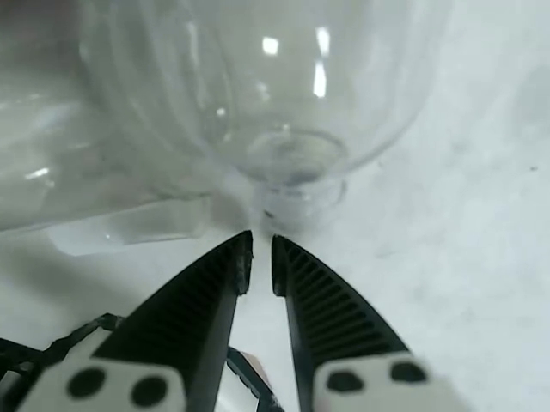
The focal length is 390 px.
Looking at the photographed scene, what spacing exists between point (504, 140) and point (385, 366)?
0.187ft

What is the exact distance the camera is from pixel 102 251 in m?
0.142

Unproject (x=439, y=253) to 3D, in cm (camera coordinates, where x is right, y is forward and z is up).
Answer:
(4.6, 11.5, -1.4)

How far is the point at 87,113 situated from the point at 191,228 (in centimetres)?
4.5

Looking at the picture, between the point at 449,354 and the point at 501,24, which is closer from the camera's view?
the point at 501,24

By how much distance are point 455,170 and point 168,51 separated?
0.243ft

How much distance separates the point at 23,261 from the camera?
158 millimetres

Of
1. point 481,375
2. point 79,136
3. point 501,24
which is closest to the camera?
point 501,24

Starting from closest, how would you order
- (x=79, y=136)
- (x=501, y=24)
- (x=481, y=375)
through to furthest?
(x=501, y=24) < (x=79, y=136) < (x=481, y=375)

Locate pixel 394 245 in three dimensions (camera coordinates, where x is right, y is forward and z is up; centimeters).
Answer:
(3.4, 11.6, -1.2)

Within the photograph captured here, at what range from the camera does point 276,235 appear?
0.124m

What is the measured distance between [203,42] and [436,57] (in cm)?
5.0

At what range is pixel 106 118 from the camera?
0.341 feet

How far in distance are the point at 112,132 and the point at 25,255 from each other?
8.4 centimetres

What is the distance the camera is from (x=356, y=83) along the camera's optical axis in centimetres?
8.6

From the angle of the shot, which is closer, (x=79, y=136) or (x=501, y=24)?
(x=501, y=24)

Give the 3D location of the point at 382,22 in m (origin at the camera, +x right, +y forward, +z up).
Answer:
(0.020, 0.077, 0.036)

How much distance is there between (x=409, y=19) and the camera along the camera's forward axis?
0.249 feet

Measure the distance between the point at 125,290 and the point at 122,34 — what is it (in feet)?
0.350

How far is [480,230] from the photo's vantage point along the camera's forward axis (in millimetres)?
107

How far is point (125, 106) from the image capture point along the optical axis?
0.331 ft

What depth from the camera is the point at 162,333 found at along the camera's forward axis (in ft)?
0.296

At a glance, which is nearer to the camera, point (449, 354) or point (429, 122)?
point (429, 122)
